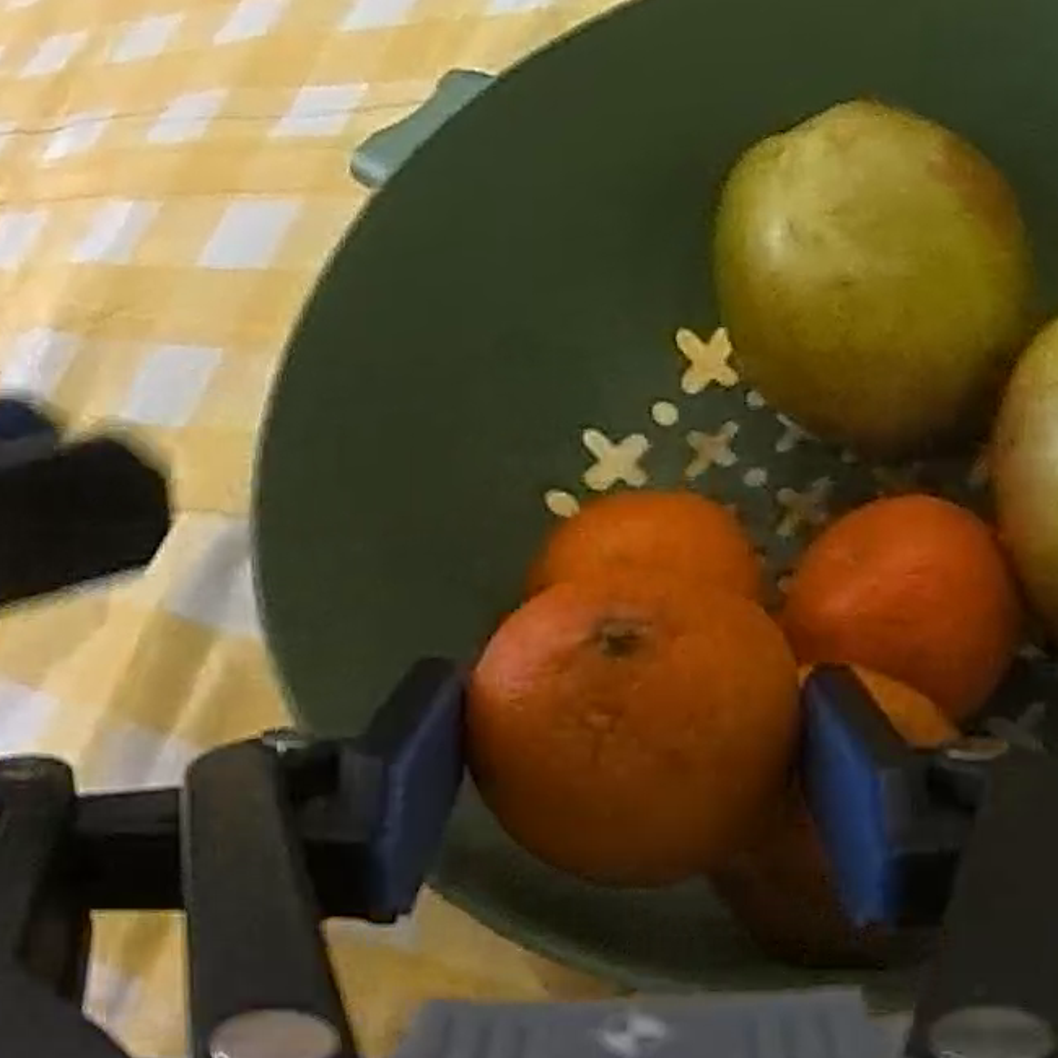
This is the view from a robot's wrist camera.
Question: Suppose a leash fixed at the camera lets a toy go as far as the colander at most. Could the toy get to the orange at (630, 733)?
Answer: yes

Question: To make the colander's bounding box enclose the orange at (630, 733) as well, do you extend it on the left or right side?
Answer: right

Question: Which should a helper touch first if told to work through the objects from left to right in this photo, the colander or the orange at (630, 733)?
Answer: the colander

Question: If the colander and the orange at (630, 733) were lined up directly in front of the lens without changing how far each is from it, which would be at least partly hidden, the orange at (630, 733) or the colander?
Answer: the colander

Question: When handing tools across in bottom-to-top image order, which of the colander or the orange at (630, 733) passes over last?
Answer: the colander

